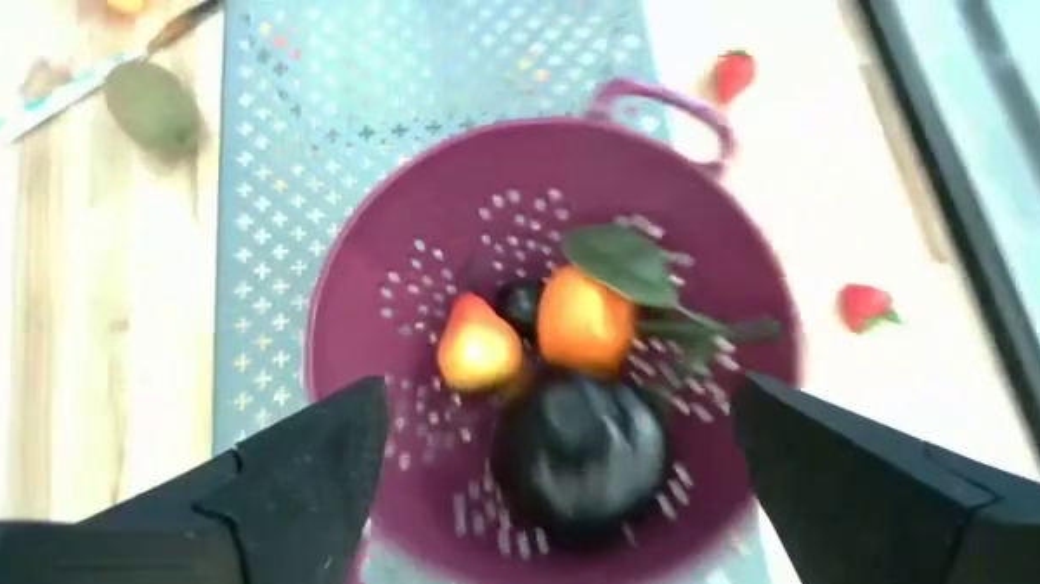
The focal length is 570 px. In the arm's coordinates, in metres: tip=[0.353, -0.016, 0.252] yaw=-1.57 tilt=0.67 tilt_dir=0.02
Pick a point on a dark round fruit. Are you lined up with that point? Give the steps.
Dark round fruit: at (579, 434)
Where the gripper would land, going straight down: (559, 437)
Offset right in the picture ~ 0.006 m
Offset up in the picture ~ 0.001 m
Picture right, in the arm's axes = (cos(yaw), sin(yaw)) = (cos(-1.57), sin(-1.57)) = (0.001, -1.000)
Picture up, in the arm's axes = (-sin(yaw), cos(yaw)) = (1.000, 0.001)
Move = offset right * picture right + offset up * picture up = 0.006 * (0.001, -1.000) + 0.001 * (1.000, 0.001) = (0.001, -0.006) m
Goal = tip + move = (0.353, -0.016) + (0.001, -0.006) = (0.354, -0.022) m
Length of the move = sqrt(0.001**2 + (-0.006)**2) = 0.006 m
Lined up (within 0.02 m)? 0.006 < 0.02, so yes
